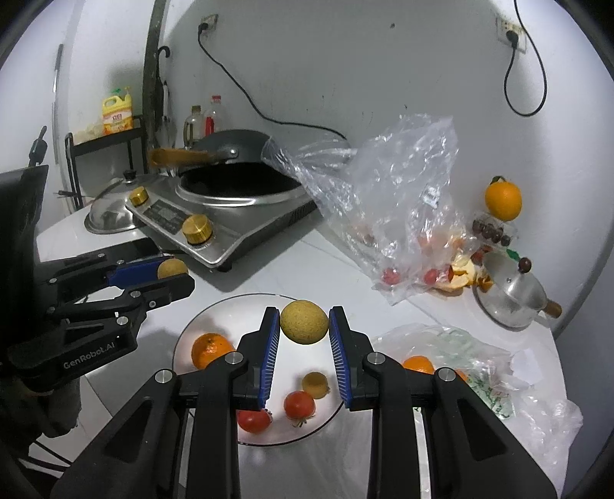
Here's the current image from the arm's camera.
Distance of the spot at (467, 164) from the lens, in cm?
46.1 centimetres

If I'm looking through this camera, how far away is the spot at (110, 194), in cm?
45.0 centimetres

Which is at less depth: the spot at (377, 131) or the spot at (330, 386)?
the spot at (330, 386)

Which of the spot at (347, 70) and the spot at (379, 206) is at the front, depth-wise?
the spot at (379, 206)

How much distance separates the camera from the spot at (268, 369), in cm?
8.0 centimetres

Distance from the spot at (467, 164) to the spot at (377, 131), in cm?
24.9 centimetres

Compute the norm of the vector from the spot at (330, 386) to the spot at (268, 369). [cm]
15.2 centimetres

